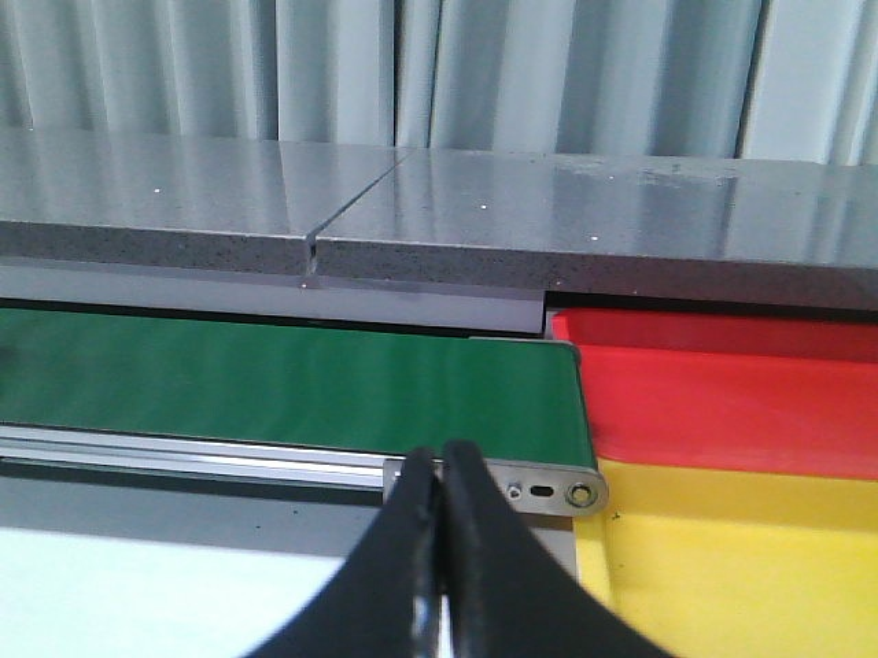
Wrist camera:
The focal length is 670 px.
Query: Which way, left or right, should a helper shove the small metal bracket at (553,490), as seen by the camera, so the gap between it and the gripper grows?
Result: Right
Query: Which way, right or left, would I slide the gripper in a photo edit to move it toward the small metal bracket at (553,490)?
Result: Right
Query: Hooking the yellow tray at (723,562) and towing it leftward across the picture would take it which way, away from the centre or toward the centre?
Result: Toward the centre
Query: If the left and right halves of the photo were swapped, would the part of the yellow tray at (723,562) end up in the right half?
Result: No
